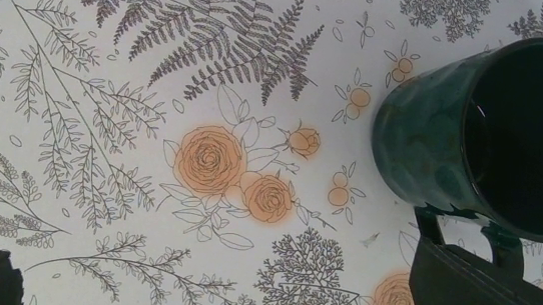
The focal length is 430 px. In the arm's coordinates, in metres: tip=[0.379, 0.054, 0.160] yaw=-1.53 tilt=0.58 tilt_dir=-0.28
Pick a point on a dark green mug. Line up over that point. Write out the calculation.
Dark green mug: pixel (505, 137)
Where the gripper would land: (175, 208)
Gap right in the picture: about 0.193 m
Gap up in the picture: about 0.039 m
Picture right, in the arm's axes = (cos(yaw), sin(yaw)) = (cos(-1.53), sin(-1.53)) = (0.041, -0.999)
Picture up, in the arm's axes = (-sin(yaw), cos(yaw)) = (0.999, 0.041)
Move = gap right * picture right + gap up * picture up = 0.193 * (0.041, -0.999) + 0.039 * (0.999, 0.041) = (0.047, -0.191) m
Target = tip + move = (0.379, 0.054) + (0.047, -0.191) = (0.426, -0.137) m
Length of the move = sqrt(0.047^2 + (-0.191)^2) = 0.197 m
Lined up before moving (within 0.02 m)? 0.197 >= 0.02, so no
